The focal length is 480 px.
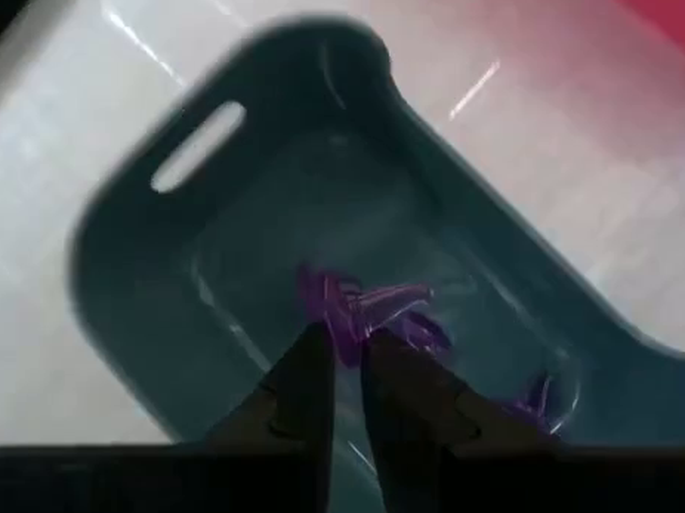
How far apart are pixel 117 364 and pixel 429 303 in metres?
0.10

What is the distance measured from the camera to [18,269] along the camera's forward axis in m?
0.18

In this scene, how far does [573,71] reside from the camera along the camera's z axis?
0.17 m

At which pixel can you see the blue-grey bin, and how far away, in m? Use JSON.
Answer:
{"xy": [197, 257], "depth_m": 0.166}

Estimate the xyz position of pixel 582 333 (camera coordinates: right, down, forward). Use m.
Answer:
(0.076, 0.025, 0.158)

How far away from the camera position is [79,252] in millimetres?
117

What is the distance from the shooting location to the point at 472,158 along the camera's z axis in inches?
6.81

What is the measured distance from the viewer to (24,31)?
0.597 ft

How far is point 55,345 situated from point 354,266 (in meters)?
0.12

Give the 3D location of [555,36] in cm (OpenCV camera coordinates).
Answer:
(7.4, -7.7, 17.3)

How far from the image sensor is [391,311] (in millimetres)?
166

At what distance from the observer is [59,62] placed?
0.18 metres

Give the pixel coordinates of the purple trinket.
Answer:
(342, 330)

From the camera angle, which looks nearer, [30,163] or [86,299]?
[86,299]

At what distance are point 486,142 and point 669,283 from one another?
7.7 centimetres

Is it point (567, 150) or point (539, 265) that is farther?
point (567, 150)

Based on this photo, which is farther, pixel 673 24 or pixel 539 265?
pixel 673 24

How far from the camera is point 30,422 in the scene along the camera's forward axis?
178 millimetres
